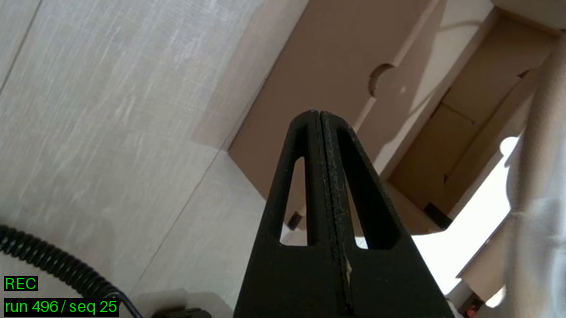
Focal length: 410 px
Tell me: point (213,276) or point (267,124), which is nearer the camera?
point (267,124)

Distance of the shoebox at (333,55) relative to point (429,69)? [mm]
213 millimeters

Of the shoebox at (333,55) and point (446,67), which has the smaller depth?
the shoebox at (333,55)

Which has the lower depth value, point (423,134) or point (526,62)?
point (526,62)

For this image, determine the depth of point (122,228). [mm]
356 millimeters

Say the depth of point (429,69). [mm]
473 millimeters

